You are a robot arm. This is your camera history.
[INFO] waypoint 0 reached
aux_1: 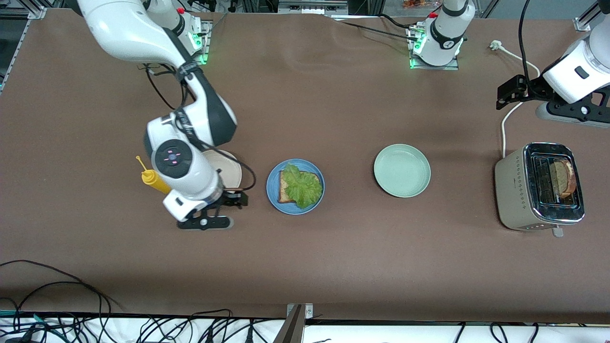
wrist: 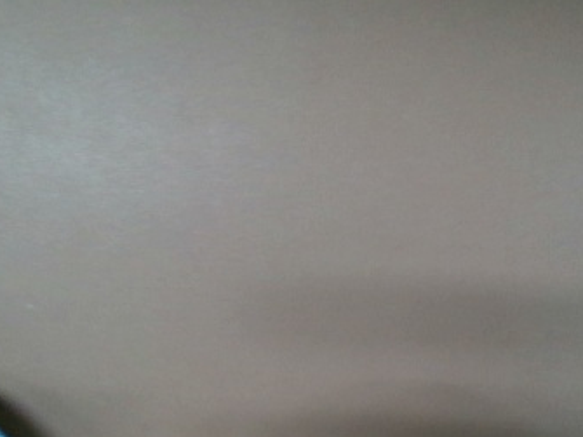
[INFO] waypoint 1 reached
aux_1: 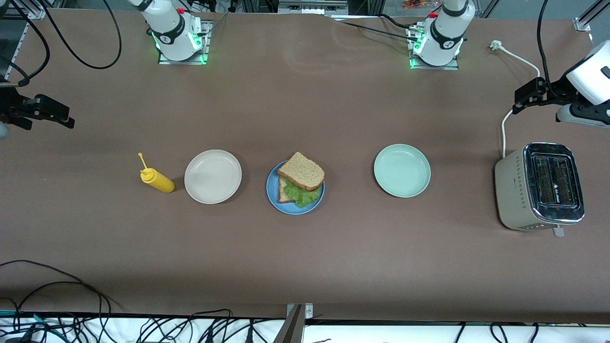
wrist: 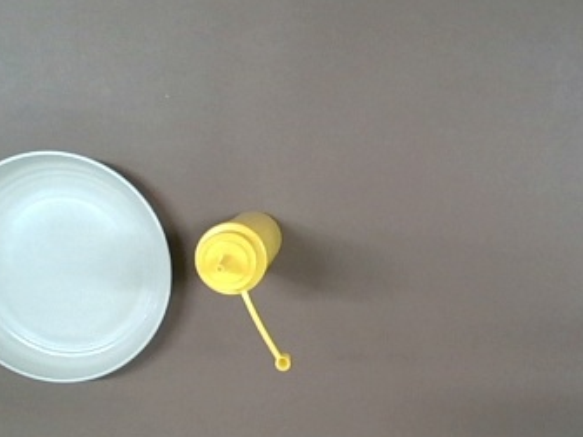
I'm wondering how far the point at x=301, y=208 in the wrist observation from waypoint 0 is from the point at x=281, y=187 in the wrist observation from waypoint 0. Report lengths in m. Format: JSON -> {"result_m": 0.014}
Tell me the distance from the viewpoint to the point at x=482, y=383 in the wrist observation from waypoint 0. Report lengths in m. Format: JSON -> {"result_m": 0.325}
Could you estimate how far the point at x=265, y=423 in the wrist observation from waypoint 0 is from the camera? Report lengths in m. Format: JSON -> {"result_m": 0.329}
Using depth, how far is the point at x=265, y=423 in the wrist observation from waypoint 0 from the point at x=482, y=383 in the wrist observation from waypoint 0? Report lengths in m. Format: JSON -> {"result_m": 0.110}
